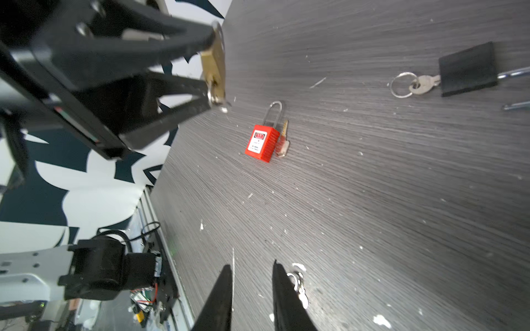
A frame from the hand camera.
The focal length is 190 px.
Q1. Cutting the print down the middle and keeping only the left piece, would you still have most of the key at (422, 85)?
A1. no

Q2. If y increases upward from the bottom of the image, is the y of the red padlock minus the y of the key at (422, 85) negative or positive?
A2. negative

Q3. In the camera's image, would moving the red padlock straight to the right head it toward the key at (422, 85)?
A3. yes

